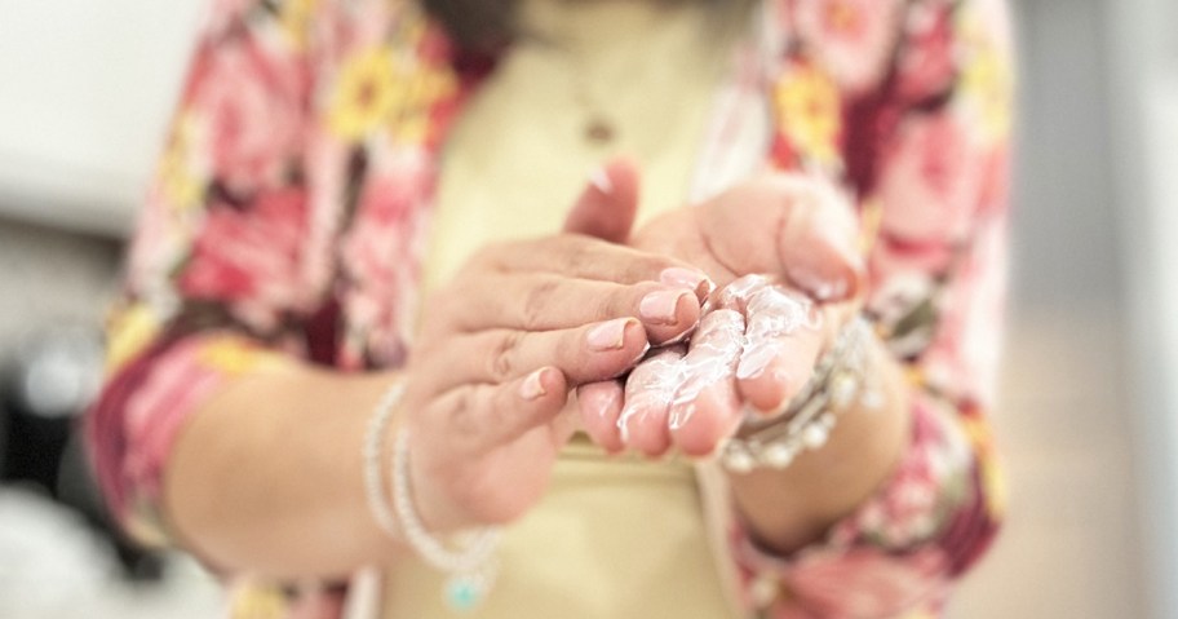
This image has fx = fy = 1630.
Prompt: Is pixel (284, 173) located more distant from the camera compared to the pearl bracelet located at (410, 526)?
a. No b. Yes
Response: b

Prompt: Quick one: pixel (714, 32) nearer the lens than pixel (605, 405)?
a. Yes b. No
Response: b

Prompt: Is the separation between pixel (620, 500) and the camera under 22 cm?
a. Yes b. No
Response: b

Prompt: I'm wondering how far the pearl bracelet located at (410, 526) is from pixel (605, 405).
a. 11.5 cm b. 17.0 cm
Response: b

